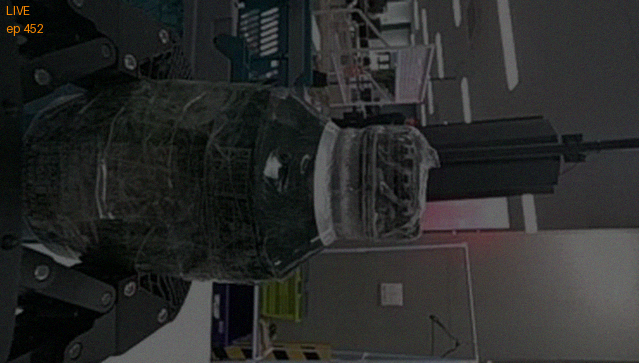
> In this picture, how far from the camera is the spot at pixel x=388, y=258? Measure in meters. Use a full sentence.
From where the picture was taken, the spot at pixel x=388, y=258 is about 2.22 m away.
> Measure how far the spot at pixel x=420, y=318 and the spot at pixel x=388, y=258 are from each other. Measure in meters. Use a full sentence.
As the crow flies, the spot at pixel x=420, y=318 to the spot at pixel x=388, y=258 is 0.38 m.
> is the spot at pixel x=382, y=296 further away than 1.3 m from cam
yes
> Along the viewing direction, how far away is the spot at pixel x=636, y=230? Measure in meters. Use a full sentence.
Looking through the camera, the spot at pixel x=636, y=230 is about 2.00 m away.
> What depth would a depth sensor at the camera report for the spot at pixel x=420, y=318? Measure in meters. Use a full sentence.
In camera coordinates, the spot at pixel x=420, y=318 has a depth of 2.12 m.
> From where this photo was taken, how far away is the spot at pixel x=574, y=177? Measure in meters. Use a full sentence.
The camera sees the spot at pixel x=574, y=177 at a depth of 2.91 m.
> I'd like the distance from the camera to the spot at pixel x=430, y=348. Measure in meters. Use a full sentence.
Judging by eye, the spot at pixel x=430, y=348 is 2.08 m from the camera.
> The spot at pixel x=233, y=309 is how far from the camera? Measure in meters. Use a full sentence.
The spot at pixel x=233, y=309 sits 1.98 m from the camera.
